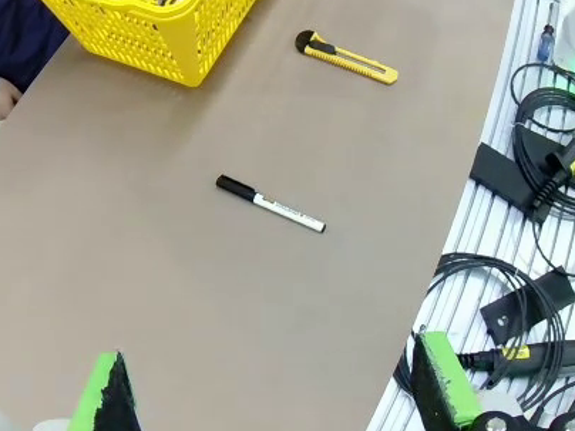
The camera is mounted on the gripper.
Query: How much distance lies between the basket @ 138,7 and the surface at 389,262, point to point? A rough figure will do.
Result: 38 cm
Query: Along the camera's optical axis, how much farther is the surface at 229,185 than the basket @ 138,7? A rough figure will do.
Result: 13 cm
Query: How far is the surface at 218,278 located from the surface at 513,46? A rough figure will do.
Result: 69 cm
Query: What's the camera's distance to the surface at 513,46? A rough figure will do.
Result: 86 cm
